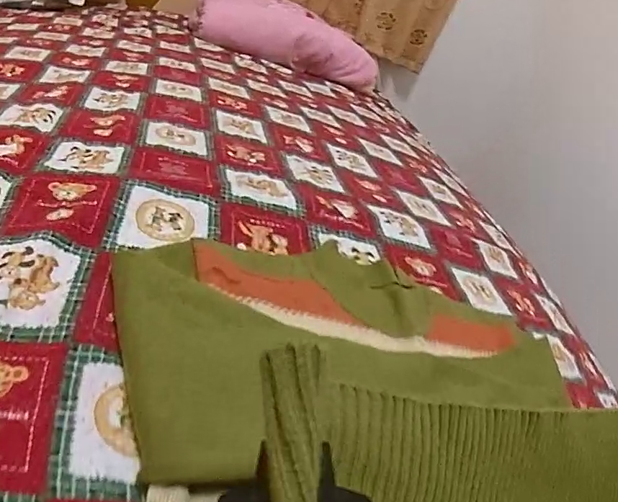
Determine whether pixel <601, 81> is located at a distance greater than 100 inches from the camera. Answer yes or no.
no

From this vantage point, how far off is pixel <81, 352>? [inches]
8.6 inches

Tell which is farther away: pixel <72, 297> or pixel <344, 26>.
pixel <344, 26>

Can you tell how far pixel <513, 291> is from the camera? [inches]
22.3 inches

